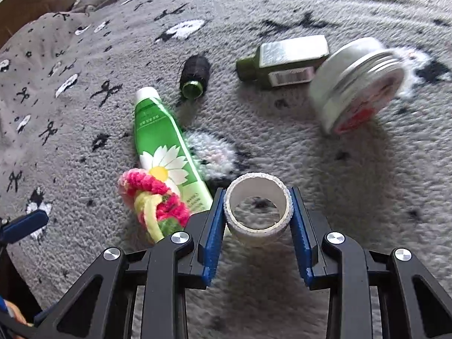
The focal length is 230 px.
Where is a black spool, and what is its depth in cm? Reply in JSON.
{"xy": [194, 75], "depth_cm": 19.5}
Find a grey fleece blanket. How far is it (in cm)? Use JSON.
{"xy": [386, 192], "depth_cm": 12.2}
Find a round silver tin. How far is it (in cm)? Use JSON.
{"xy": [358, 84], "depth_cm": 10.7}
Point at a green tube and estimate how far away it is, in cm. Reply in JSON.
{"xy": [164, 140], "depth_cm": 18.2}
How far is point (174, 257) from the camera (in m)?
0.066
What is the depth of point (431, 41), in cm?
18.4
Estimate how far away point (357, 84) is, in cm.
10.7
